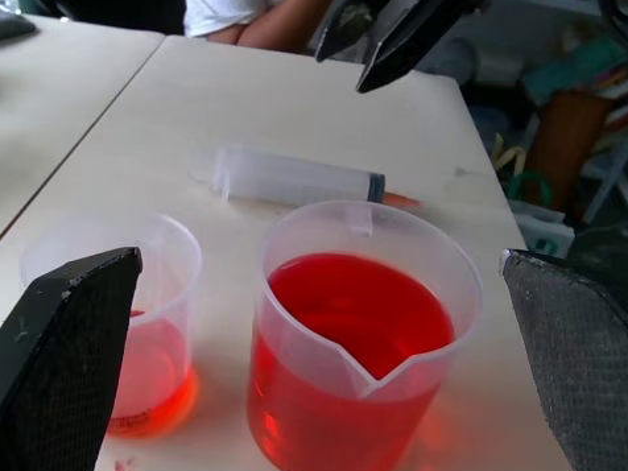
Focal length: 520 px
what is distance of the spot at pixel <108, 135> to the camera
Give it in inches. The spot at pixel <108, 135> sits 17.8 in from the camera.
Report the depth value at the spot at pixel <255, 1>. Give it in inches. The range from the camera to the spot at pixel <255, 1> is 33.5 in.
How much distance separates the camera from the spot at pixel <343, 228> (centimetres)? The camera is separated from the spot at pixel <343, 228> by 24.6 cm.
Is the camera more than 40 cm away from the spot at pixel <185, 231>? no
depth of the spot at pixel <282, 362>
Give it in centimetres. The distance from the camera to the spot at pixel <282, 362> is 19.4 cm.
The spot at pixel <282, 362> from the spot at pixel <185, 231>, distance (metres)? In the real scene, the spot at pixel <282, 362> and the spot at pixel <185, 231> are separated by 0.080 m, point to point.
